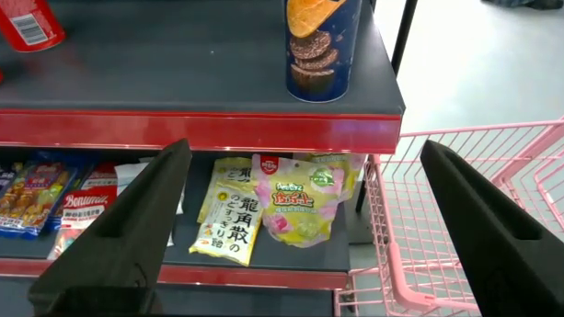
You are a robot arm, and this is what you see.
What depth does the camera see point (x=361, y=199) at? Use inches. 47.6
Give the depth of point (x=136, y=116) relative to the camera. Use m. 0.303
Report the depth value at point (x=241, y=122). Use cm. 29.7
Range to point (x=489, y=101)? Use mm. 1852
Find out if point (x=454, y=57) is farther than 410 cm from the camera No.
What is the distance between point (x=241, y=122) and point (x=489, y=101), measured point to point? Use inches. 81.3
